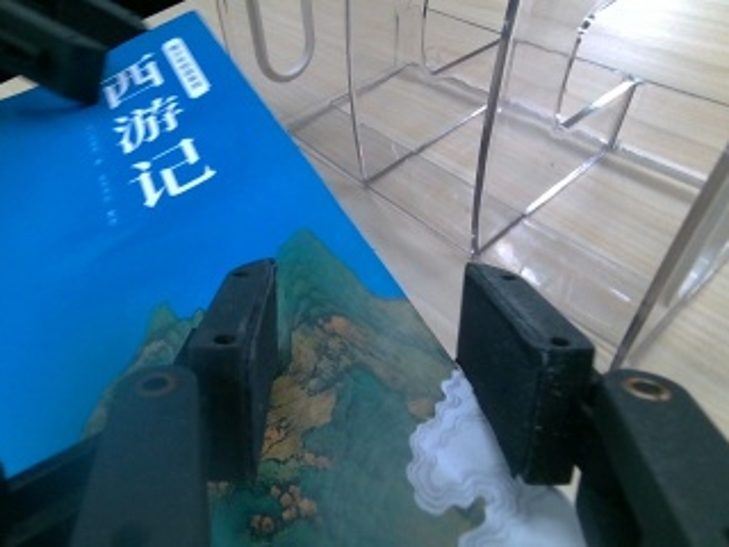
[INFO] point (459,80) distance from viewpoint: 35.1 cm.
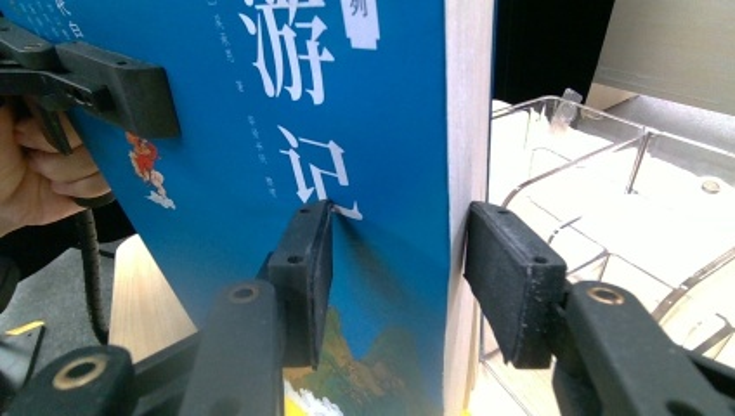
[INFO] point (666,28) distance from viewpoint: 116.6 cm.
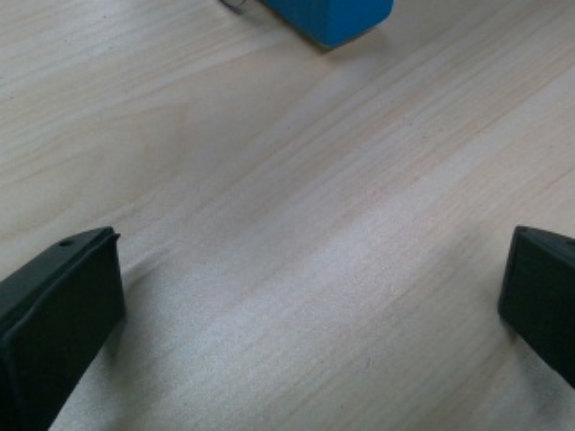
[INFO] point (419,184) distance from viewpoint: 11.7 cm.
